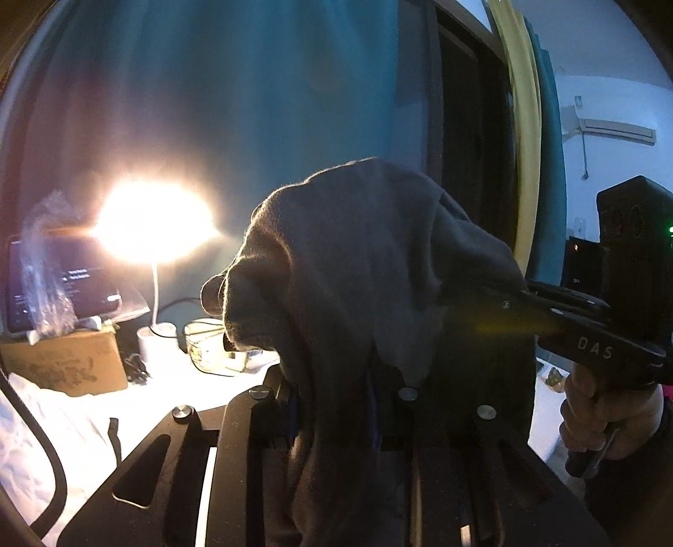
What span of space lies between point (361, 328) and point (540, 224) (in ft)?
3.677

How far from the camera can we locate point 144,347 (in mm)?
389

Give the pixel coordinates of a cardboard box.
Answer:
(63, 362)

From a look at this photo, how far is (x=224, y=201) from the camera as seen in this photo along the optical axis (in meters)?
0.437

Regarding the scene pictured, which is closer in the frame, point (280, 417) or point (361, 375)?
point (280, 417)

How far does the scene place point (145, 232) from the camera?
0.306 metres

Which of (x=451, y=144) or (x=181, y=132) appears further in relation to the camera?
(x=451, y=144)

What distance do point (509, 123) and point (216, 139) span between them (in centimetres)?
106.9

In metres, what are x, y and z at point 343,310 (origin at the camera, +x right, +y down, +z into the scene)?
(0.003, 0.012, 0.096)

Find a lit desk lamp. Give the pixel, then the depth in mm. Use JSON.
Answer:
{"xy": [155, 224], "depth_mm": 311}

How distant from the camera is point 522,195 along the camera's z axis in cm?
77.5

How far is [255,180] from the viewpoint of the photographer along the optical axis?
451 mm

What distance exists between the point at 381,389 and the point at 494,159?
1.140 metres

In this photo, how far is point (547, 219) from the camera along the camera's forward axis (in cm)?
77.3

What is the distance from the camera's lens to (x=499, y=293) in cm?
13.6

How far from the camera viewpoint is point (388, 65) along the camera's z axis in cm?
43.3

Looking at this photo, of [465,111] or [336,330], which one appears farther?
[465,111]

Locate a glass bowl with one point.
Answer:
(210,349)

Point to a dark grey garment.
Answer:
(370, 272)

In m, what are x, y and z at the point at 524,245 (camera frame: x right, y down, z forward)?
(0.771, -0.135, 0.838)

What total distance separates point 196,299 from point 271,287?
0.482 metres
